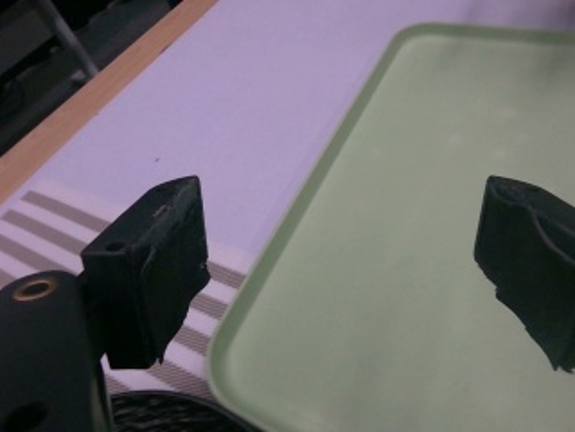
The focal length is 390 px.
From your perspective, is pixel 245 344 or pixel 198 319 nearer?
pixel 245 344

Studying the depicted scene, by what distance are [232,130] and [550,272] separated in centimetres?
32.0

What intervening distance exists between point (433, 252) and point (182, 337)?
0.167 meters

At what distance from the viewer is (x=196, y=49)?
0.467 metres

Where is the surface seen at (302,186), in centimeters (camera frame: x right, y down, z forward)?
(1.1, -2.1, 28.2)

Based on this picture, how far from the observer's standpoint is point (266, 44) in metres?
0.443

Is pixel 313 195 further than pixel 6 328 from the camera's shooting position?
Yes

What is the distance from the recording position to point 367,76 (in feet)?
1.207

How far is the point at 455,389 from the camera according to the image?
19.3 cm

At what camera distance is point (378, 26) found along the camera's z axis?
0.418 m

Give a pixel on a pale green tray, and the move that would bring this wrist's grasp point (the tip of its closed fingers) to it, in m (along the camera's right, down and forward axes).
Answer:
(437,135), offset (0.100, -0.065, 0.188)

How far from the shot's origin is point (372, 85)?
34.4cm

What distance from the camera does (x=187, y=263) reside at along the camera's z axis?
9.7cm

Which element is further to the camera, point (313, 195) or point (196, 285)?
point (313, 195)

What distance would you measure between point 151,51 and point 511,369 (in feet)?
1.635

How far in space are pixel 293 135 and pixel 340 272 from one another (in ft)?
0.470

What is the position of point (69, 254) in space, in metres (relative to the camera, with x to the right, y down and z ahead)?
(-0.168, 0.030, 0.312)

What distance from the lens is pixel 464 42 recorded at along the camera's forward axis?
0.364 m
